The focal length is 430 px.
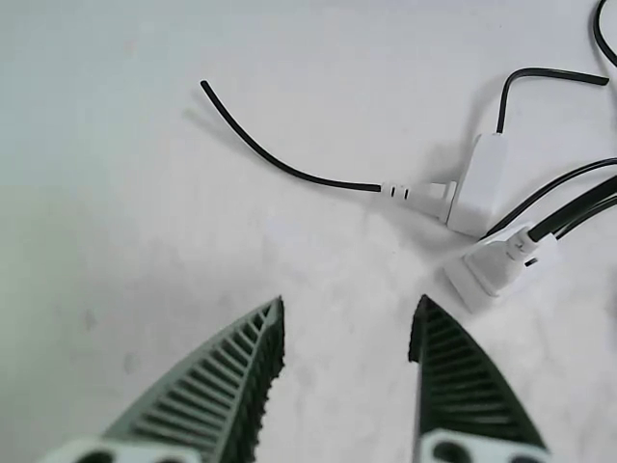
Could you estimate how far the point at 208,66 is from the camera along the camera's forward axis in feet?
0.96

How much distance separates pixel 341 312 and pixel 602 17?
0.29 meters

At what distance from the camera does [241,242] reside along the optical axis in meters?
0.23

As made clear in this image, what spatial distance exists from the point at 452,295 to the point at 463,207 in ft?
0.14

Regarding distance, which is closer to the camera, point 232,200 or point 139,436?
point 139,436

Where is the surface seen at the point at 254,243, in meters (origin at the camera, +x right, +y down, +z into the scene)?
(-0.028, 0.006, 0.233)

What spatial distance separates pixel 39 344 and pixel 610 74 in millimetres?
371

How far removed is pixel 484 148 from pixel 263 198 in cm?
12.0

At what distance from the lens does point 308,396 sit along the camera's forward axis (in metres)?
0.20

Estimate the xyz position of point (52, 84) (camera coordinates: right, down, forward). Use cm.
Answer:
(-16.9, -9.8, 28.9)

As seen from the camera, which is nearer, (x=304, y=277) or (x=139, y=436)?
(x=139, y=436)

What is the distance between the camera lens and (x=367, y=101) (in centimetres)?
27.7

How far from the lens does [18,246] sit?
0.772 feet

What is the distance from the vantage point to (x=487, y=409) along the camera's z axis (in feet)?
0.28

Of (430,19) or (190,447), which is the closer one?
(190,447)

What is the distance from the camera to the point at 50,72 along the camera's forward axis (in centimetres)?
29.3

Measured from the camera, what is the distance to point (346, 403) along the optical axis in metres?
0.20
